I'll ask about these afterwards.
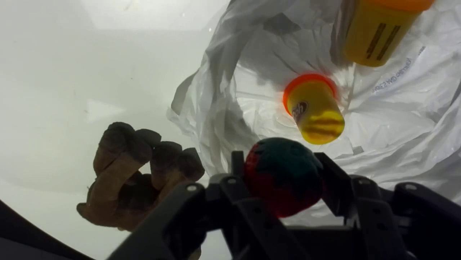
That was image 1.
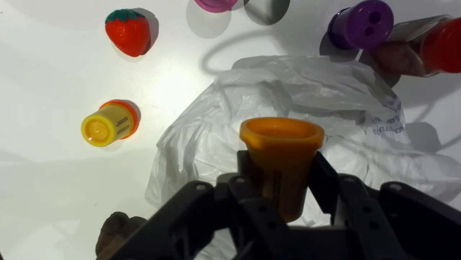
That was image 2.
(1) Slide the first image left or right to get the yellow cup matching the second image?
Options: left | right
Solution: left
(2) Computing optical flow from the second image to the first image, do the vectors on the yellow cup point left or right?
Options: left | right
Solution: right
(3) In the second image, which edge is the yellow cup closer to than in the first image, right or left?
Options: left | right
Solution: left
